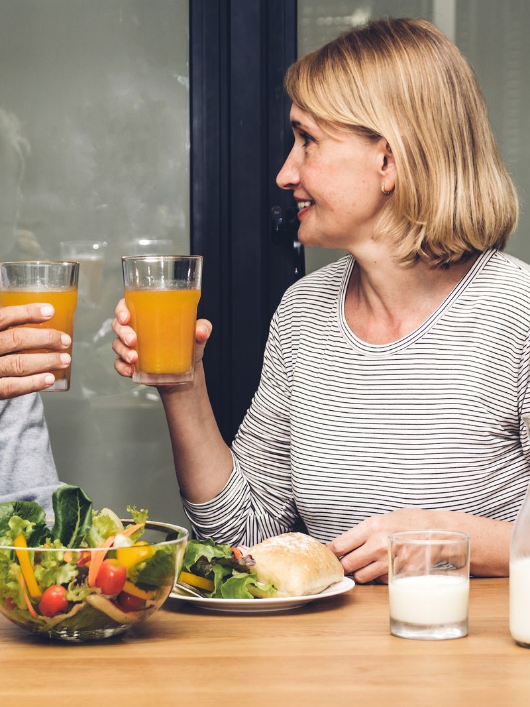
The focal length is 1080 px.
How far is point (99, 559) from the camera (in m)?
1.156
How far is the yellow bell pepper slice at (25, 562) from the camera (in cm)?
116.7
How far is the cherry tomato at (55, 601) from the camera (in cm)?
116.5
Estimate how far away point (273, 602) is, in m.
1.364
